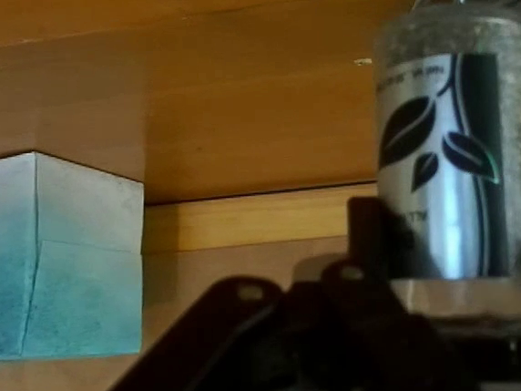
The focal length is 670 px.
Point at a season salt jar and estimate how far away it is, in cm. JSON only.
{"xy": [462, 108], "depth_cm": 15.4}
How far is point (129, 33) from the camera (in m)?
0.28
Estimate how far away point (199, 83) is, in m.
0.33
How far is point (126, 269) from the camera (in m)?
0.50
